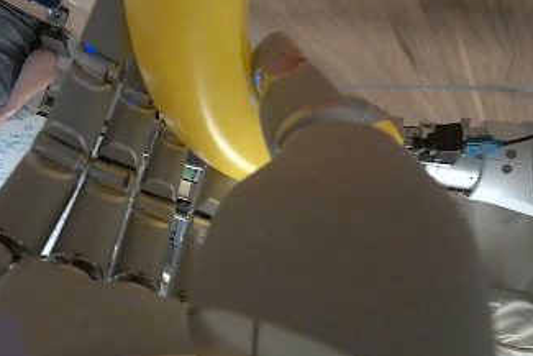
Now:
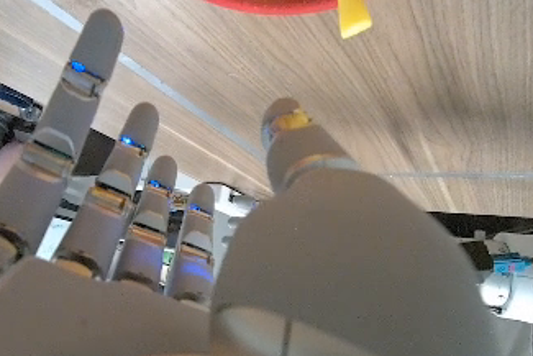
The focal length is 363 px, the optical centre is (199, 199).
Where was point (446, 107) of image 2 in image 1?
[491, 7]
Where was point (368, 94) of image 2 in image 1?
out of view
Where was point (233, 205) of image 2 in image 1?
hidden
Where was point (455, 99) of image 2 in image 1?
out of view
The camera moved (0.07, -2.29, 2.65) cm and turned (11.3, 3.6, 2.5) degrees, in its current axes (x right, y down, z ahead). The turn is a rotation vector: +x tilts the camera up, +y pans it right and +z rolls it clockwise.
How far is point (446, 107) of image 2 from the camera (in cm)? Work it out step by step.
Same point in image 1: (491, 7)
Lens distortion: small, but non-square pixels can throw off triangulation
Estimated depth ≈ 36.2 cm
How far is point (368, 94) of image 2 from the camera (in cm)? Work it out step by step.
Same point in image 1: out of view, so can't triangulate
Estimated depth ≈ 36.9 cm
